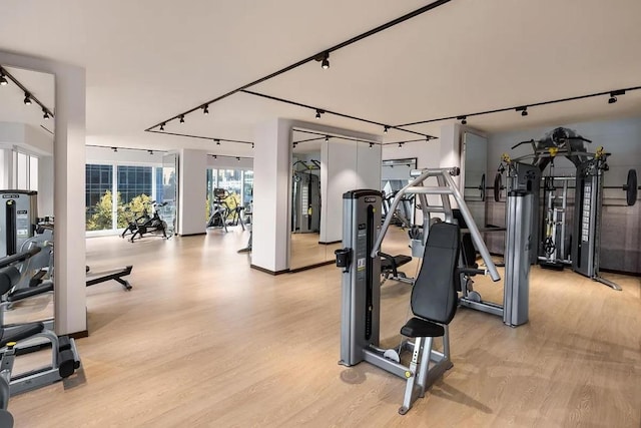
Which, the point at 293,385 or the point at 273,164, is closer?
the point at 293,385

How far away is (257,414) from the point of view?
2123 millimetres

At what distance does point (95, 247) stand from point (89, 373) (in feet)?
20.3

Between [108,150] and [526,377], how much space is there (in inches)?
402

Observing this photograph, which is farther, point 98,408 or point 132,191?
point 132,191

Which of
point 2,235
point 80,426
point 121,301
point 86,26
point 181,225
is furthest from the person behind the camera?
point 181,225

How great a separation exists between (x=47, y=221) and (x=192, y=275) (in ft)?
8.42

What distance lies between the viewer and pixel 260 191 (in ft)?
18.6

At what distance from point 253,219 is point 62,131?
313 cm

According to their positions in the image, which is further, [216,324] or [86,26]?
[216,324]

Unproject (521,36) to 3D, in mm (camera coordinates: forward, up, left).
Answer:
(2543, 1298, -1470)

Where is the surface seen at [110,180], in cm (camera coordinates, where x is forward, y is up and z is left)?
(957, 91, 578)

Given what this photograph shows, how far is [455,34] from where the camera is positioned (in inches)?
99.5

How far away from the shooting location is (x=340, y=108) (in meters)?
4.79

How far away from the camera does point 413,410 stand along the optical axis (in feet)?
7.13

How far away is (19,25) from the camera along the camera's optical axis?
2406 mm

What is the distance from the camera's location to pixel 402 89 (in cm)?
389

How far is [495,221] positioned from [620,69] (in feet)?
14.5

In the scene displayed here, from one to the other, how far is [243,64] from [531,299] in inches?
171

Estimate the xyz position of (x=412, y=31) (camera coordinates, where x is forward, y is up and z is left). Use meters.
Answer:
(2.48, 1.30, -0.66)

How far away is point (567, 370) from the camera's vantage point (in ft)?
8.78

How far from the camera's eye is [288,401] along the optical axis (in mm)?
2258

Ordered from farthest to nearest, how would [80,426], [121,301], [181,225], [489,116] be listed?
[181,225] → [489,116] → [121,301] → [80,426]
